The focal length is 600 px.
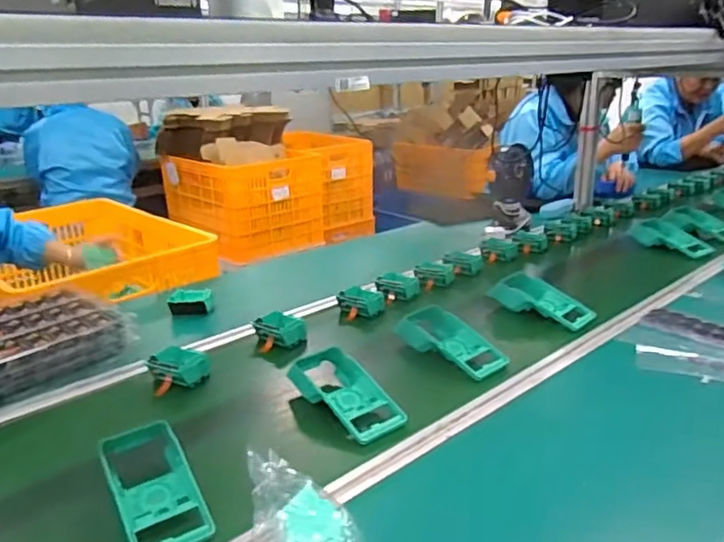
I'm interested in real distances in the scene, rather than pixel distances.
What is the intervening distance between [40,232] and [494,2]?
1.148 m

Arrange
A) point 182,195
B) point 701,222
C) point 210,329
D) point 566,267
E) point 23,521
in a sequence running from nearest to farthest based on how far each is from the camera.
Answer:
point 23,521 < point 210,329 < point 701,222 < point 566,267 < point 182,195

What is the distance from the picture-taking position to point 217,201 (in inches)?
98.90

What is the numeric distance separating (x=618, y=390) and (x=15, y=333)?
37.21 inches

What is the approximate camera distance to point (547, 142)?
1991 mm

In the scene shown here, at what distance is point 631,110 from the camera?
198.6cm

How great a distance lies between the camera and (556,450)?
2.675 feet

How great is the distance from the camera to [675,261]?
1.514 metres

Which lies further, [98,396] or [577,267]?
[577,267]

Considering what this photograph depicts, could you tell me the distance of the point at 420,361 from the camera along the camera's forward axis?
100.7cm

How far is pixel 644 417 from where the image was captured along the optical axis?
0.842 meters

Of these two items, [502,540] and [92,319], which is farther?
[92,319]

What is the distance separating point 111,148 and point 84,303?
5.732 feet

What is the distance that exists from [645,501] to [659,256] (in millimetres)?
964

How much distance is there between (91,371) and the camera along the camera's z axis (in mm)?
959

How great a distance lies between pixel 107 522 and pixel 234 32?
57.2 cm

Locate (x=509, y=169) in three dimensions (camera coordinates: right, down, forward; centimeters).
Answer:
(40.5, -27.8, 164.1)

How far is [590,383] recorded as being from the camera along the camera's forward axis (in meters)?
0.904

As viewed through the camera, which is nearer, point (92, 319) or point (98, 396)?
point (98, 396)

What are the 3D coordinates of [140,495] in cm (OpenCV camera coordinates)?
(-24.3, 24.7, 65.5)

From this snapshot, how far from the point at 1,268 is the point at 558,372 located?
1.187 metres

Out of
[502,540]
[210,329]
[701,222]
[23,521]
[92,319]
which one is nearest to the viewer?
[23,521]

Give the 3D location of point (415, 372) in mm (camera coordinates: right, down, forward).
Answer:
(91, 171, 1003)
